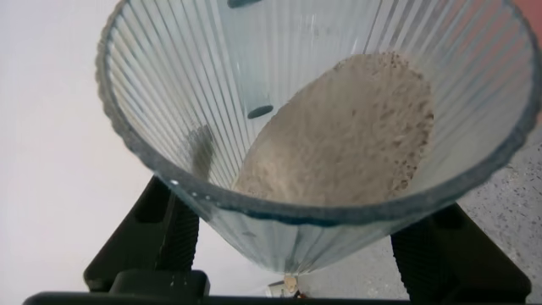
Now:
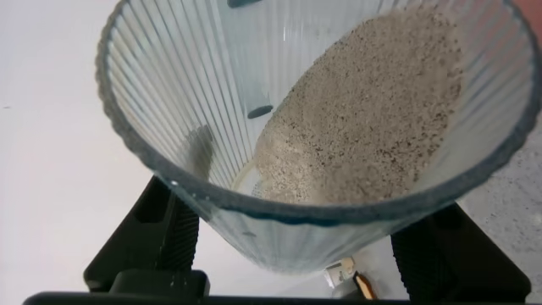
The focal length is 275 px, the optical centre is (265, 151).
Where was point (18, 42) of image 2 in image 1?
out of view
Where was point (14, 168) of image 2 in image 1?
out of view
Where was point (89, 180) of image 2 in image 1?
[29, 154]
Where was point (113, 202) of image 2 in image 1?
[53, 184]
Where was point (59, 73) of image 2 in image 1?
[19, 24]
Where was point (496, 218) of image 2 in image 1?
hidden
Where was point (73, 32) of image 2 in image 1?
out of view
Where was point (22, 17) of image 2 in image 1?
out of view
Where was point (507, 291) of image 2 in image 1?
on the gripper
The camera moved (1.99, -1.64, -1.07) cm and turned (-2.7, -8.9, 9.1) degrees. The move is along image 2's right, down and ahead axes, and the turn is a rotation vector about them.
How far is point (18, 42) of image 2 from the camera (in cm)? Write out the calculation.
In image 1: out of view, so can't triangulate
Depth: about 35.4 cm
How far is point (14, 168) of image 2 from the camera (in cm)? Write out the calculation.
In image 1: out of view, so can't triangulate
Depth: about 45.6 cm
